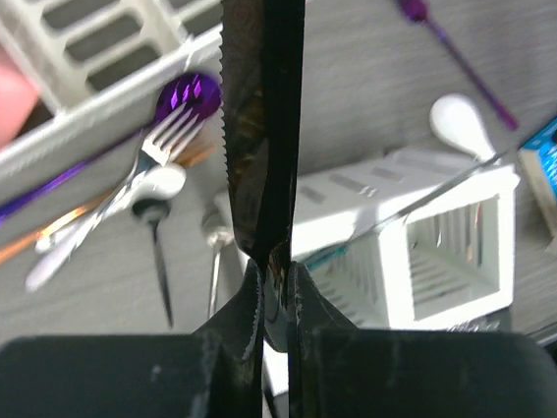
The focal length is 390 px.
Question: Which of the two, the spot at pixel 462,10 or the spot at pixel 369,185, is further from the camera? Reply in plain English.
Answer: From the camera's viewpoint, the farther of the spot at pixel 462,10 and the spot at pixel 369,185 is the spot at pixel 462,10.

Question: Quick one: depth of the spot at pixel 556,2? Reply in plain English.
Answer: From where the picture was taken, the spot at pixel 556,2 is about 37.9 centimeters away.

Question: The spot at pixel 453,262 nearer to the lens than the spot at pixel 471,96? True or false?
Answer: True

Question: So which is further, the spot at pixel 462,0 or the spot at pixel 22,191? Reply in plain English.
Answer: Seen from the camera, of the spot at pixel 462,0 and the spot at pixel 22,191 the further one is the spot at pixel 462,0.

